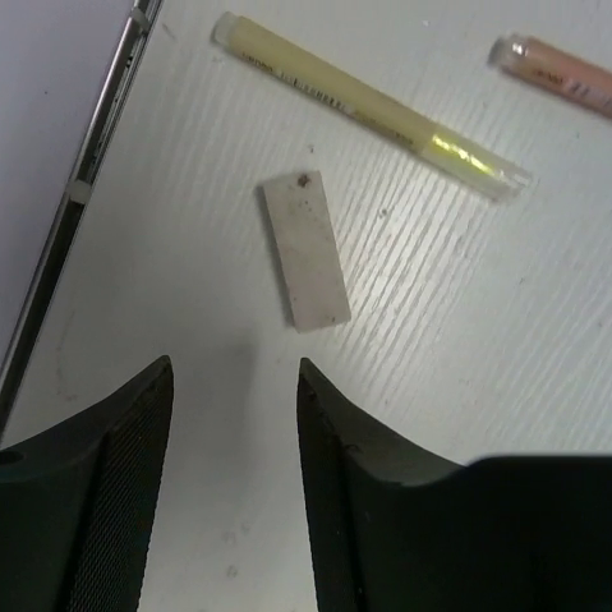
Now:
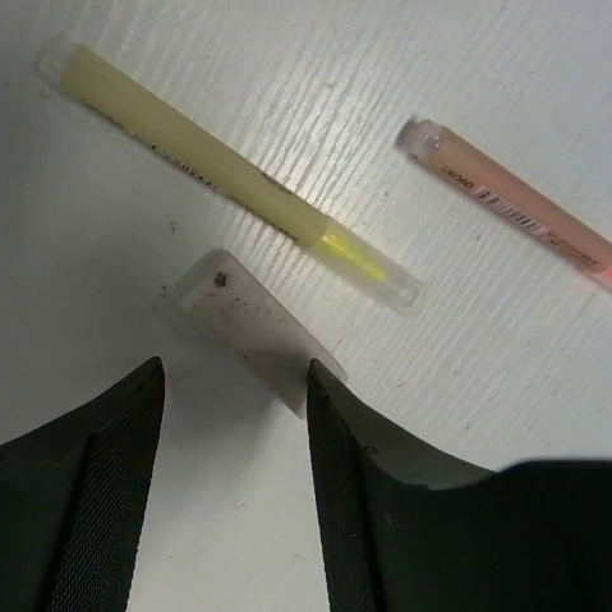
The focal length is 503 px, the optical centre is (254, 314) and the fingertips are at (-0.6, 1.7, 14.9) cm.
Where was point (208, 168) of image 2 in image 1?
[336, 90]
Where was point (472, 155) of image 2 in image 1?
[558, 55]
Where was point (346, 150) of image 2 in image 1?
[446, 72]
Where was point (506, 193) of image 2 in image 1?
[596, 83]
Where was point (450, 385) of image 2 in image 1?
[573, 279]
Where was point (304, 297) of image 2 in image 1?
[423, 200]
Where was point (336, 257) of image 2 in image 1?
[447, 156]
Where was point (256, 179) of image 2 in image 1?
[373, 96]
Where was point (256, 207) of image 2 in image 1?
[375, 118]
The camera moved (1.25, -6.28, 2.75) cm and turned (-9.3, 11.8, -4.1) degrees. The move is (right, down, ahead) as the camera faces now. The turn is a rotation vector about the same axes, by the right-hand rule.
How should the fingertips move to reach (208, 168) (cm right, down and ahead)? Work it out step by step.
Same point in image 1: (336, 90)
Lens distortion: small
With the camera's turn undone = (336, 90) rotated by (9.3, -11.8, 4.1) degrees = (254, -8)
Disparity in y = -8 - 168 = -176 px
Pixels from centre = -8 - 314 = -322 px
Depth = (focal length · move down - pixels from centre · move ahead) / disparity = (503 · (-6.28) - (-322) · 2.75) / (-176) = (-3158.84 - (-885.5)) / (-176) = -2273.34 / (-176) = 12.9 cm
Right of the camera = (x - centre x) · depth / focal length = (208 - 254) · 12.9 / 503 = -1.2 cm
Down from the camera = (y - centre y) · depth / focal length = (168 - 314) · 12.9 / 503 = -3.7 cm
From the fingertips = (right, down, depth) - fingertips = (-1.2, -3.7, 12.9) - (-0.6, 1.7, 14.9) = (-0.6, -5.4, -2.0) cm
If I closed now, would that point be between the fingertips? no
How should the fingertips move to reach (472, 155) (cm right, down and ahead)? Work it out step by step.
Same point in image 1: (558, 55)
Lens distortion: small
With the camera's turn undone = (558, 55) rotated by (9.3, -11.8, 4.1) degrees = (471, -5)
Disparity in y = -5 - 155 = -160 px
Pixels from centre = -5 - 314 = -319 px
Depth = (focal length · move down - pixels from centre · move ahead) / disparity = (503 · (-6.28) - (-319) · 2.75) / (-160) = (-3158.84 - (-877.25)) / (-160) = -2281.59 / (-160) = 14.3 cm
Right of the camera = (x - centre x) · depth / focal length = (472 - 254) · 14.3 / 503 = 6.2 cm
Down from the camera = (y - centre y) · depth / focal length = (155 - 314) · 14.3 / 503 = -4.5 cm
From the fingertips = (right, down, depth) - fingertips = (6.2, -4.5, 14.3) - (-0.6, 1.7, 14.9) = (6.8, -6.2, -0.6) cm
If I closed now, would that point be between the fingertips? no
